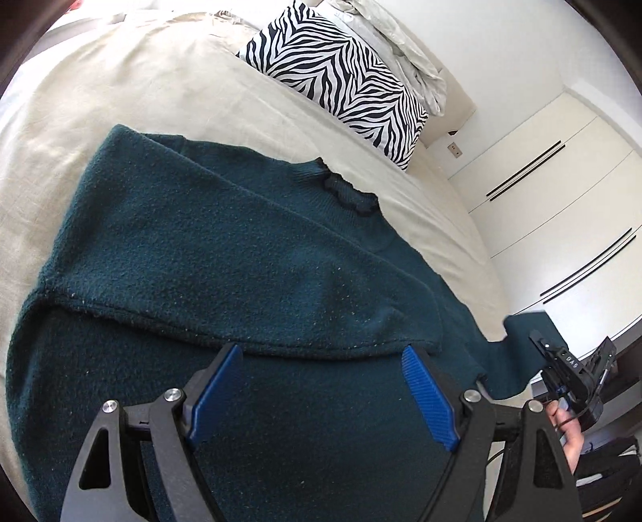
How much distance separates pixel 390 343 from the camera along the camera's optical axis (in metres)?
0.217

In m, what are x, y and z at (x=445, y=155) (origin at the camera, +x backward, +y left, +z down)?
(-1.885, -1.160, -1.157)

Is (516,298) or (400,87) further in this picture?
(516,298)

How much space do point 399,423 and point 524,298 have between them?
5.934 feet

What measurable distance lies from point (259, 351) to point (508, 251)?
2021 mm

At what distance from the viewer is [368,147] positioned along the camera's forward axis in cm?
56.1

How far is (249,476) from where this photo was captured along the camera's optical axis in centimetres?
9.5

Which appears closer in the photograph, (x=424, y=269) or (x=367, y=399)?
(x=367, y=399)

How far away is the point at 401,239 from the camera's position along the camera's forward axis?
349 mm

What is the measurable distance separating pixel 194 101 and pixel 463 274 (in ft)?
2.060

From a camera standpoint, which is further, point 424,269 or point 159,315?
point 424,269

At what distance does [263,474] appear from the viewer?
10.0 centimetres

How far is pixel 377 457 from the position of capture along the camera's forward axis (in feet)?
0.484

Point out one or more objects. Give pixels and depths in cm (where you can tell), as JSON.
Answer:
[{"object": "dark teal fleece sweater", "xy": [209, 249], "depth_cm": 14.6}, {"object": "zebra-print pillow", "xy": [341, 76], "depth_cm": 50.1}, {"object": "cream bed sheet", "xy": [141, 92]}]

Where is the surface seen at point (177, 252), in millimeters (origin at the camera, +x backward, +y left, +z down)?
(-130, 87, -16)

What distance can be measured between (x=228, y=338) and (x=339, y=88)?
67.8cm

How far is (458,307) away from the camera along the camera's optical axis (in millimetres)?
388

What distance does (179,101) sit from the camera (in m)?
0.198
